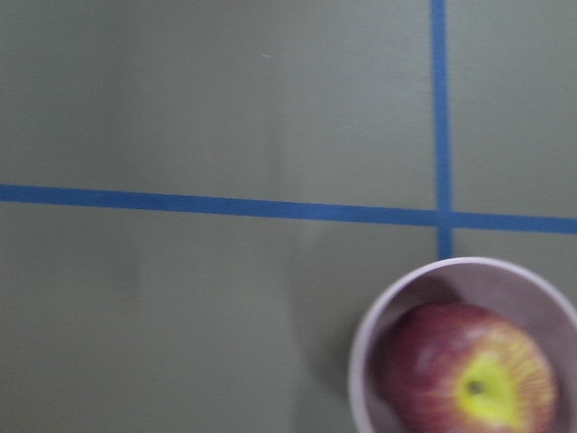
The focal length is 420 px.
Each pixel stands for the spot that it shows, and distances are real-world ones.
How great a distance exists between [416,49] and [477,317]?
0.563ft

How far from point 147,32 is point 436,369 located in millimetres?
257

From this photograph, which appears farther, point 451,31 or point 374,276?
point 451,31

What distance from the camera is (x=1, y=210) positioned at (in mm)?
247

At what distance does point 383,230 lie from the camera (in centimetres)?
25.8

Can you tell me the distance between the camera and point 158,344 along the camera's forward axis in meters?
0.24

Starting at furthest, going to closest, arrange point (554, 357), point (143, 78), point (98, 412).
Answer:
1. point (143, 78)
2. point (98, 412)
3. point (554, 357)

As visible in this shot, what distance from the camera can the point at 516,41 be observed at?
27.7 centimetres

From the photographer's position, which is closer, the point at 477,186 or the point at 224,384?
the point at 224,384

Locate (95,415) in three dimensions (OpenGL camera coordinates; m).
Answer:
(-0.111, -0.113, -0.239)

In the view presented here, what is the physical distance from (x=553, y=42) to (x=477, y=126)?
0.266 ft

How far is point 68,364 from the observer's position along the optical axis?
24.1 cm

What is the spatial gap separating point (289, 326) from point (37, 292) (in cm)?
14.8

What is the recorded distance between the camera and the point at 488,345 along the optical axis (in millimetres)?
204

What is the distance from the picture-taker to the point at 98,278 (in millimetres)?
246

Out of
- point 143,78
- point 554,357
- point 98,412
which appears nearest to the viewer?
point 554,357

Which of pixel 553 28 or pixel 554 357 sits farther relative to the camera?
pixel 553 28

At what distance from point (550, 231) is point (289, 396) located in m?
0.19

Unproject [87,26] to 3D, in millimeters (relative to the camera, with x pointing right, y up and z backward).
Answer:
(-126, 120, -261)

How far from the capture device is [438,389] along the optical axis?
7.93 inches

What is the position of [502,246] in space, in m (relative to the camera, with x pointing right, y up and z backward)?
(0.134, -0.018, -0.262)

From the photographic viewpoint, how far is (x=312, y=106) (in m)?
0.26

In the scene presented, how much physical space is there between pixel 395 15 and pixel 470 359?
0.703 ft
